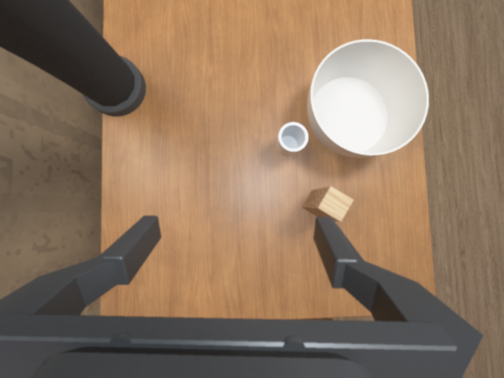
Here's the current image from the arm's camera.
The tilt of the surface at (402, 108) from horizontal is 74°.
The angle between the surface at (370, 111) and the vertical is 90°.
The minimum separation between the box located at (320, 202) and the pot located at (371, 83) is 5.6 centimetres.
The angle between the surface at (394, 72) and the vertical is 11°.
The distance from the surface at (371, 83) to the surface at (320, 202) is 23.0 centimetres.
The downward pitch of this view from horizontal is 86°.
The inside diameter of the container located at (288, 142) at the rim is 3.4 centimetres.
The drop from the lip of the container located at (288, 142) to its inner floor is 4.4 centimetres.
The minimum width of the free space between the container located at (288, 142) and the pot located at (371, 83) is 1.2 centimetres.
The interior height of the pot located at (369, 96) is 6.3 centimetres.
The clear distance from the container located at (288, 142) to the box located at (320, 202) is 5.9 centimetres.
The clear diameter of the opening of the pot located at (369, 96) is 15.0 centimetres.
